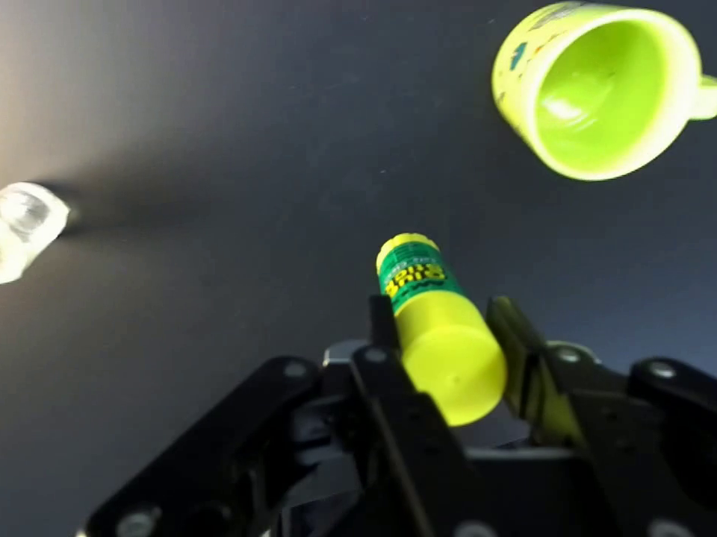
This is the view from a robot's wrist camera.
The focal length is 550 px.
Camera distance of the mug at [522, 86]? 29.2 cm
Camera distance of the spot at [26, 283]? 45.4 cm
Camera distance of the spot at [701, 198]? 42.8 cm
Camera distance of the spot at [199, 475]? 8.8 cm
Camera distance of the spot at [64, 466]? 56.1 cm
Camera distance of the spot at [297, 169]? 40.9 cm
